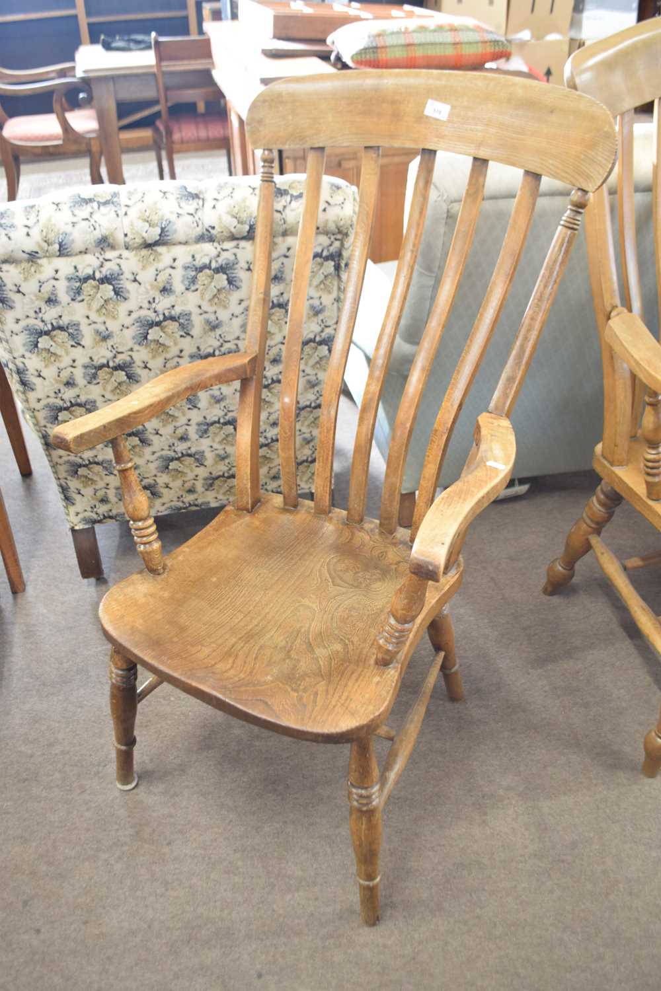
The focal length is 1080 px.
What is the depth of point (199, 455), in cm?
193.7
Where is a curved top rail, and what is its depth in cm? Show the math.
Location: (442, 120)
Opposite edges: (255, 102), (615, 135)
Size in the image = √((615 − 255)² + (135 − 102)²) = 362 px
True size ≈ 48.6 cm
Depth = focal length × true size / size in the image = 1080 × 48.6 / 362 = 145.0 cm
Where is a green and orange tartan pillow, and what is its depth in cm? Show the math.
Location: (419, 43)
Opposite edges: (328, 43), (508, 43)
Size in the image = 508 − 328 = 180 px
True size ≈ 39.9 cm
Depth = focal length × true size / size in the image = 1080 × 39.9 / 180 = 239.4 cm
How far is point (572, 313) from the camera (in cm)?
196.9
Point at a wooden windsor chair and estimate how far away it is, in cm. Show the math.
Location: (320, 564)
Opposite edges: (130, 784), (468, 76)
Size in the image = √((468 − 130)² + (784 − 76)²) = 785 px
True size ≈ 106.7 cm
Depth = focal length × true size / size in the image = 1080 × 106.7 / 785 = 146.8 cm
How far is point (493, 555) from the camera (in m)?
2.141
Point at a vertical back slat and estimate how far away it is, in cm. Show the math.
Location: (388, 336)
Opposite edges: (349, 520), (430, 152)
Size in the image = √((430 − 349)² + (520 − 152)²) = 377 px
True size ≈ 54.5 cm
Depth = focal length × true size / size in the image = 1080 × 54.5 / 377 = 156.1 cm
